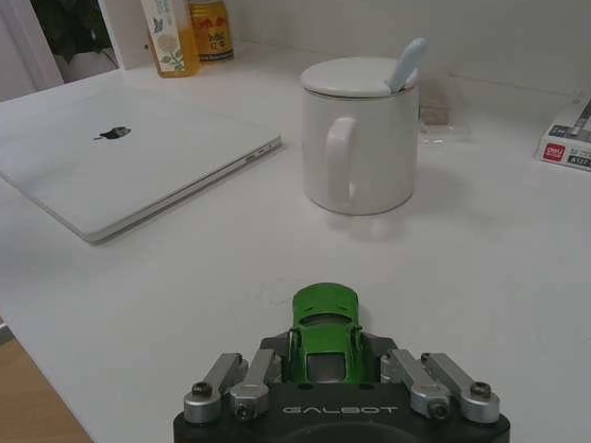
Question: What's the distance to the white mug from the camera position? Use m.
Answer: It's roughly 0.271m from the lens.

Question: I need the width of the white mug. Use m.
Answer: That'd be about 0.082m.

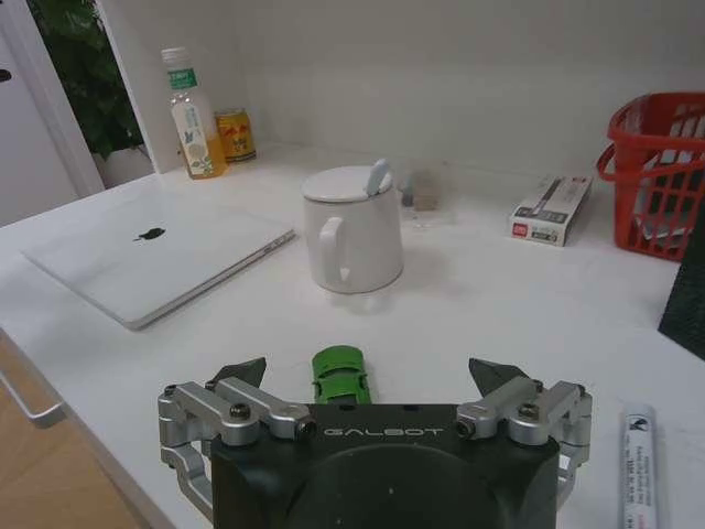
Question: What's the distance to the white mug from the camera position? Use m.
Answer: It's roughly 0.357m from the lens.

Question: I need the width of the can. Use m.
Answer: That'd be about 0.058m.

